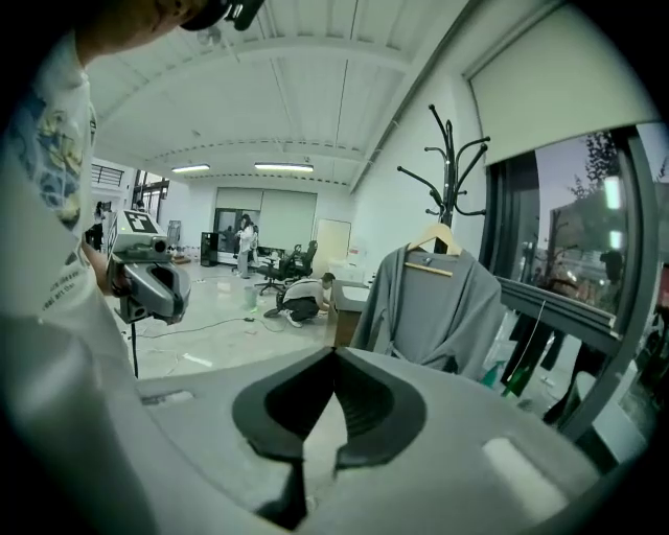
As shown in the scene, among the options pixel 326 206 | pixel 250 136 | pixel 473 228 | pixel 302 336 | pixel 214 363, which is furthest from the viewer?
pixel 326 206

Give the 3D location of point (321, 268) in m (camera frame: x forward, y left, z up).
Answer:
(4.125, 0.373, -0.021)

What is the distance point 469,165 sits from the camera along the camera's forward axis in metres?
0.339

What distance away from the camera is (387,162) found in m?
1.846

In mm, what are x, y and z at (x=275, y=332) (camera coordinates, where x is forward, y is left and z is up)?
(1779, 733, -801)

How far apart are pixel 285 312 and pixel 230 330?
75.3cm

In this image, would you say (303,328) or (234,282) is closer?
(303,328)

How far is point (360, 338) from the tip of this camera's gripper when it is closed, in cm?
64.1

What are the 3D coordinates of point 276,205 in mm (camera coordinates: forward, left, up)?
(4243, 1709, 1792)

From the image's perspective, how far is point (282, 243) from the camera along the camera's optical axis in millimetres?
4436

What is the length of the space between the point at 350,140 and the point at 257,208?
327.4 cm

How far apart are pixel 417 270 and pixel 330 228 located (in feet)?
12.353

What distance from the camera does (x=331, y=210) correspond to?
4.251 meters

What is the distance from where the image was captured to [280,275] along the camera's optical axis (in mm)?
3163

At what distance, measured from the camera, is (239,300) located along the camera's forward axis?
2426 millimetres

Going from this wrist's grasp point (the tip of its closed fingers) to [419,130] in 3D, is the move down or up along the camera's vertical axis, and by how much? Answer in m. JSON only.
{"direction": "up", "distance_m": 1.282}

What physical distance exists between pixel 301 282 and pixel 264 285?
4.764ft

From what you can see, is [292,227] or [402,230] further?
[292,227]

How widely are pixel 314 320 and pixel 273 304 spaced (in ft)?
2.637

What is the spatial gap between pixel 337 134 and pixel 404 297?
2.684m

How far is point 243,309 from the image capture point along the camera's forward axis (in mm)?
2147

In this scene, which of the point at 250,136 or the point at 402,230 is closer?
the point at 402,230

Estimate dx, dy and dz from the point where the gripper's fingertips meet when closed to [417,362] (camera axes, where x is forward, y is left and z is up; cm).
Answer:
(33.8, -27.8, -26.2)

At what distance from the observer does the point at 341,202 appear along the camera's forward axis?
13.865ft

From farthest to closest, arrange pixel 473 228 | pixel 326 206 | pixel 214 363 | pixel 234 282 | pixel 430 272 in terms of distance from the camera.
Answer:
pixel 326 206, pixel 234 282, pixel 214 363, pixel 473 228, pixel 430 272

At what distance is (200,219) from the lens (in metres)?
3.941

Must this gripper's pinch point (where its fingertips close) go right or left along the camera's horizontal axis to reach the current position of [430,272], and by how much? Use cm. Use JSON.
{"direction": "right", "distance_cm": 31.5}
